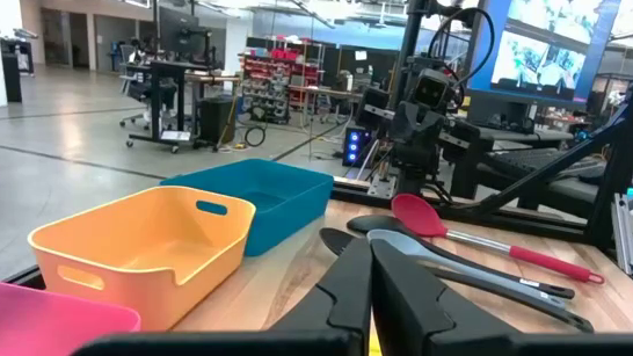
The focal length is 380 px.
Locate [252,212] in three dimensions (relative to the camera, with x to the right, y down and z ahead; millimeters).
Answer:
(-75, 41, 446)

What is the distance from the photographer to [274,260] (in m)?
0.442

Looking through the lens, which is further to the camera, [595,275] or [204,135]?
[204,135]

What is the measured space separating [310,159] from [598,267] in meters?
3.124

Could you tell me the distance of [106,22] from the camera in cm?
523.9

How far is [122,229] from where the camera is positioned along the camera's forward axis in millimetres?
441

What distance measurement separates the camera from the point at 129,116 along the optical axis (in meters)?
4.498

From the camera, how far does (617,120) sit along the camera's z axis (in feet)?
2.038

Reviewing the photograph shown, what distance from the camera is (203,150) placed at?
362.0 centimetres

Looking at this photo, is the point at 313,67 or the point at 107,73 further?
the point at 107,73

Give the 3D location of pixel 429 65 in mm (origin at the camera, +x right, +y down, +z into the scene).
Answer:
(166, -164, 545)

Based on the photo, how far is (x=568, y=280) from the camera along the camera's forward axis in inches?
18.72

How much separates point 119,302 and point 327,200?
0.342 meters

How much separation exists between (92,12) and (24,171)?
330.4 centimetres

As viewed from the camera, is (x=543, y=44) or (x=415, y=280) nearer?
(x=415, y=280)

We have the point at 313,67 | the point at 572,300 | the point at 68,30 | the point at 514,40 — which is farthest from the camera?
the point at 68,30

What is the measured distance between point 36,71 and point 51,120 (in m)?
2.192

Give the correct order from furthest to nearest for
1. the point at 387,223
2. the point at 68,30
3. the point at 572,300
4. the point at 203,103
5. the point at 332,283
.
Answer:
the point at 68,30 → the point at 203,103 → the point at 387,223 → the point at 572,300 → the point at 332,283

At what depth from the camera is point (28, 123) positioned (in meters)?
3.982

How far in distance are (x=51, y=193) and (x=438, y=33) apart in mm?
2789

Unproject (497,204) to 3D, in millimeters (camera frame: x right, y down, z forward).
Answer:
(326, 48, 655)

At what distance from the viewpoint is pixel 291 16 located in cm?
459.1

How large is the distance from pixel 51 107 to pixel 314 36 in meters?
3.286
